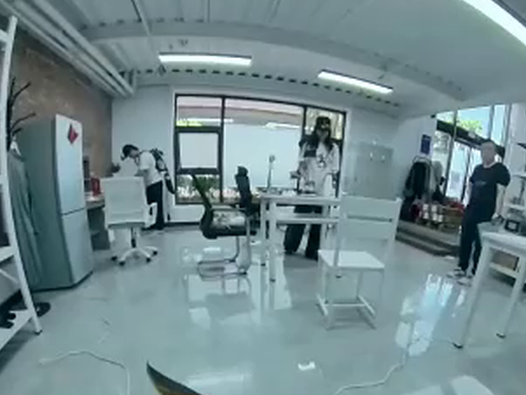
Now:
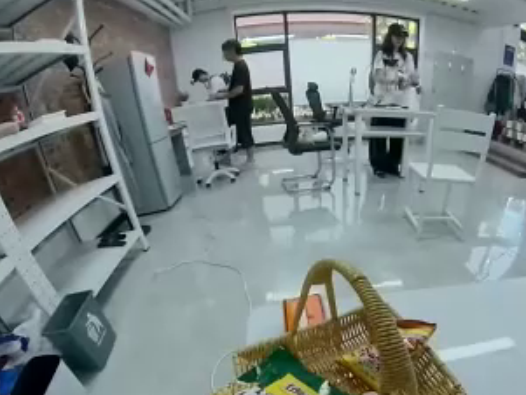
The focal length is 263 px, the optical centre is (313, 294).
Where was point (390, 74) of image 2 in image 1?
[313, 163]
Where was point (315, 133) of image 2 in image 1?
[233, 217]
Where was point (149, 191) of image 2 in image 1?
[54, 266]
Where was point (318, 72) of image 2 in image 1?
[248, 157]
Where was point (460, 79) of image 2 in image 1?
[380, 168]
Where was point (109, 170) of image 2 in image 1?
[7, 240]
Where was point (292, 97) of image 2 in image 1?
[223, 179]
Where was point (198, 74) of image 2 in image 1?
[128, 149]
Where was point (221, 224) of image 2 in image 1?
[122, 310]
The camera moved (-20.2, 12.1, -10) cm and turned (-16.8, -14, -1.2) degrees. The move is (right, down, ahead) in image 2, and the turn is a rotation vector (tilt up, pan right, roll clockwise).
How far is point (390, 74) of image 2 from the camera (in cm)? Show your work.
Same point in image 1: (313, 163)
Lens distortion: too large to triangulate
Depth by eye ≈ 202.0 cm
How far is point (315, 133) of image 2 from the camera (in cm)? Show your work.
Same point in image 1: (233, 217)
Lens distortion: too large to triangulate
Depth by eye ≈ 238.0 cm
